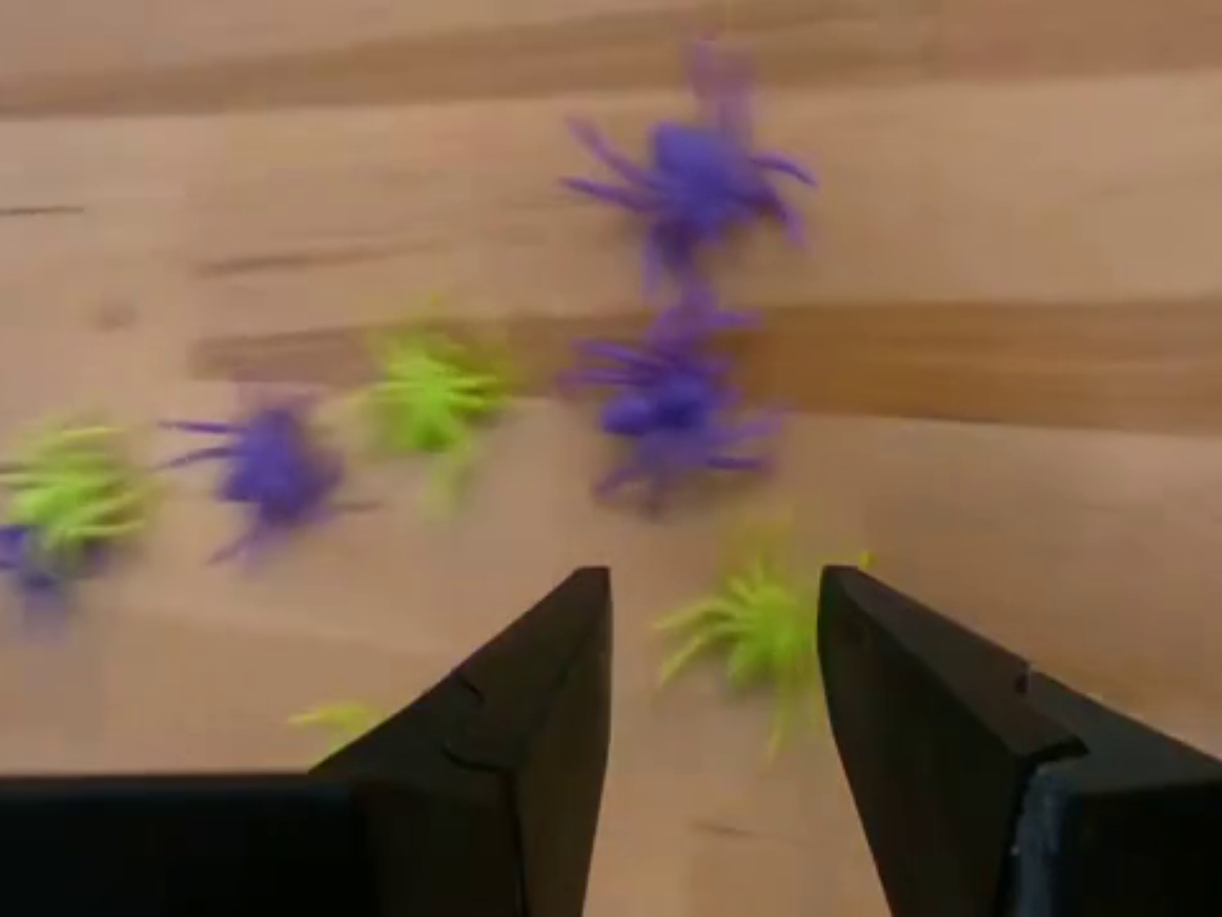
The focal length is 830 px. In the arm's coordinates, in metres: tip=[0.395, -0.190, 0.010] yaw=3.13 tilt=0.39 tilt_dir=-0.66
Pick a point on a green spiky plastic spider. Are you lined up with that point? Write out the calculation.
Green spiky plastic spider: at (754, 620)
Where the gripper would land: (749, 572)
Error right in the picture ~ 0.001 m
Error up in the picture ~ -0.007 m
Picture right, in the arm's axes = (cos(yaw), sin(yaw)) = (cos(3.13), sin(3.13)) = (-1.000, 0.012)
Picture up, in the arm's axes = (-sin(yaw), cos(yaw)) = (-0.012, -1.000)
Move = error right * picture right + error up * picture up = 0.001 * (-1.000, 0.012) + (-0.007) * (-0.012, -1.000) = (-0.001, 0.007) m
Goal = tip + move = (0.395, -0.190) + (-0.001, 0.007) = (0.394, -0.183) m
Distance to move = sqrt((-0.001)**2 + 0.007**2) = 0.007 m
Lined up (within 0.02 m)? 0.007 < 0.02, so yes
